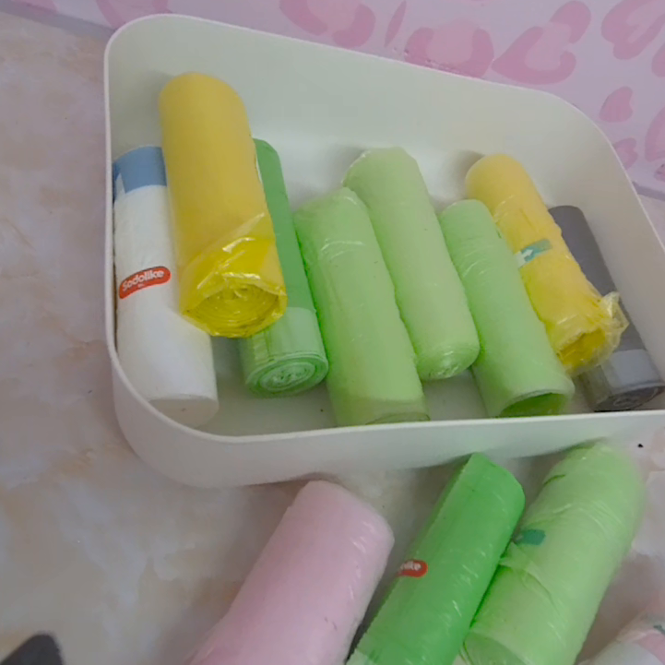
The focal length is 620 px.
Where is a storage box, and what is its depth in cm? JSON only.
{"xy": [335, 102], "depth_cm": 43.2}
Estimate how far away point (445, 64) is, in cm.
51.9
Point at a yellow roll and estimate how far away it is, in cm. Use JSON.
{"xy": [224, 241], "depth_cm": 27.4}
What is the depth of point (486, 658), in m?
0.293
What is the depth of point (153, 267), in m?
0.306
